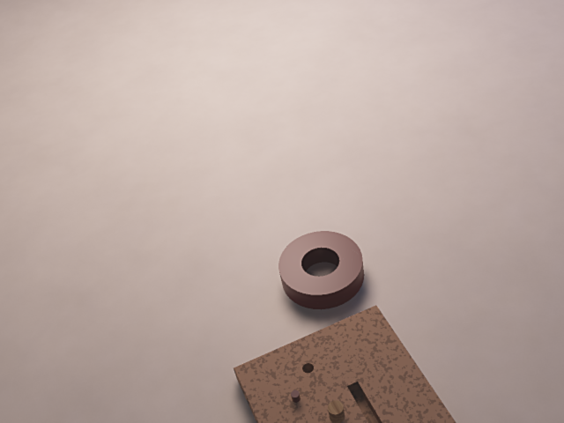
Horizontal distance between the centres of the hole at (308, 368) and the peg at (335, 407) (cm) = 4.6
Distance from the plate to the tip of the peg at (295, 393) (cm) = 0.7
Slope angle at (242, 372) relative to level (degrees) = 1
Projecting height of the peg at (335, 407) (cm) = 1.2
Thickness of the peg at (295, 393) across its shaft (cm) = 0.6
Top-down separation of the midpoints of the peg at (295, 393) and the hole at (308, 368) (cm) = 2.7
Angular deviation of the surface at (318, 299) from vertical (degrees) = 1
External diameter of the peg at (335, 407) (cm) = 1.1
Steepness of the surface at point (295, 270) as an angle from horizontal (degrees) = 0
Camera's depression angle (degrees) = 44
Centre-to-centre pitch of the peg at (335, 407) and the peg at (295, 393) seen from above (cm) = 3.3
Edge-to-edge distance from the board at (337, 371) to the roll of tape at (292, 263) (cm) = 2.5
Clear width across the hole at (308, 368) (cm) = 0.9
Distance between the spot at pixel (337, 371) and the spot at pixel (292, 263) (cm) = 11.1
